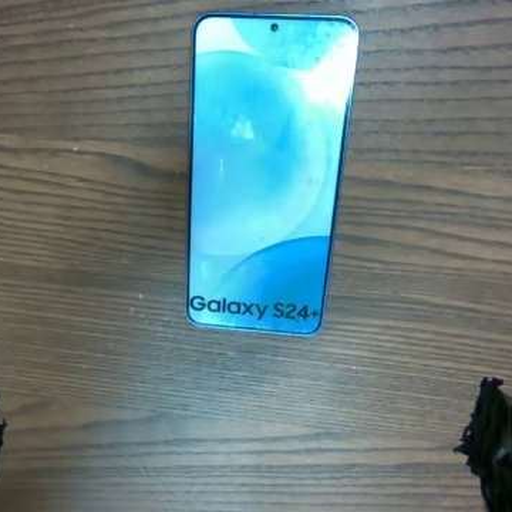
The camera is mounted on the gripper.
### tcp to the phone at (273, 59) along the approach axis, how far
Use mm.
around 158 millimetres

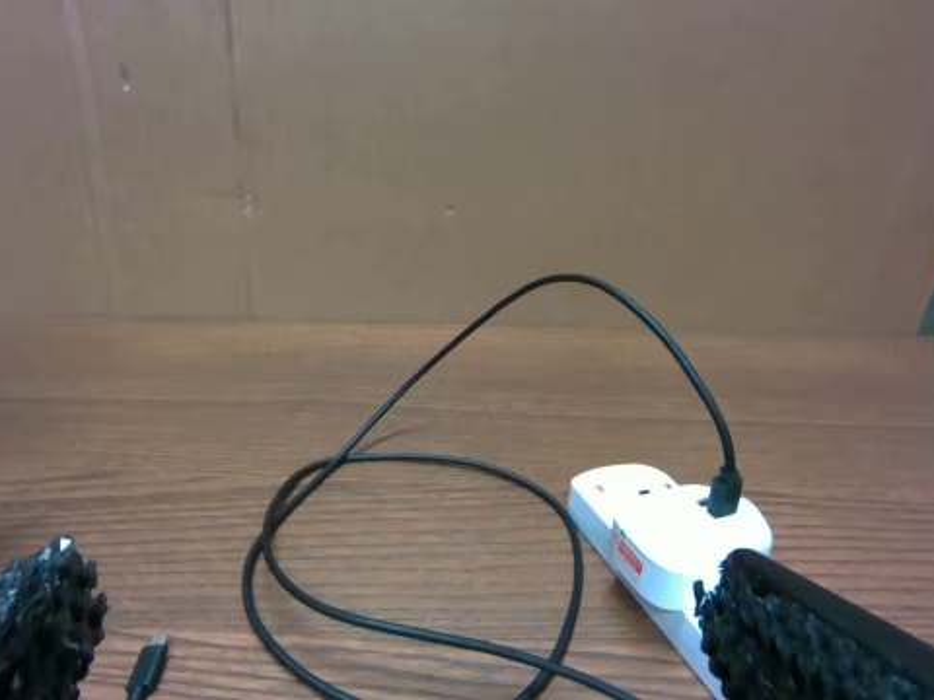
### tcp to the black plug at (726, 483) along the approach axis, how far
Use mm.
around 164 millimetres

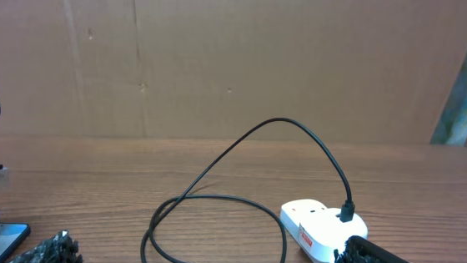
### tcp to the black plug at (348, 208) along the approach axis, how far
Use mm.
around 164 millimetres

